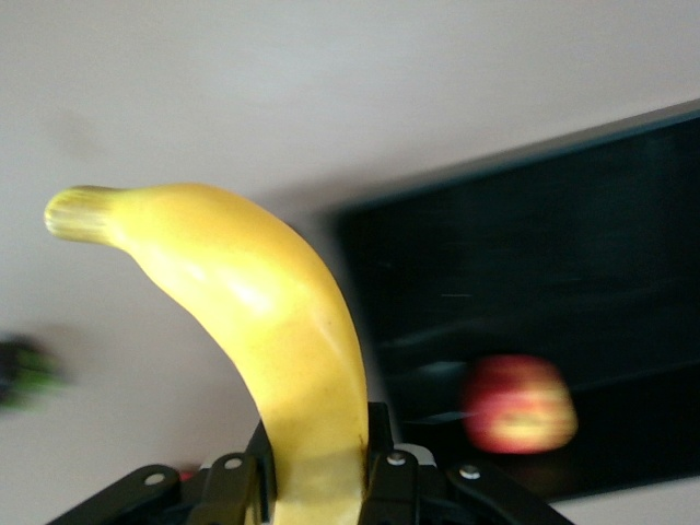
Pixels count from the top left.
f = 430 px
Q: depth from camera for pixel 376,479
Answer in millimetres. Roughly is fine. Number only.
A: 108
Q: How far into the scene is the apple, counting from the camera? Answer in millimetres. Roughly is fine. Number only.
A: 315
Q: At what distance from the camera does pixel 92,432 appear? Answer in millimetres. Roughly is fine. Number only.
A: 393
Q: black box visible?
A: yes
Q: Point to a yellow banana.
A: 275,317
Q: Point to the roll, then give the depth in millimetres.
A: not in the image
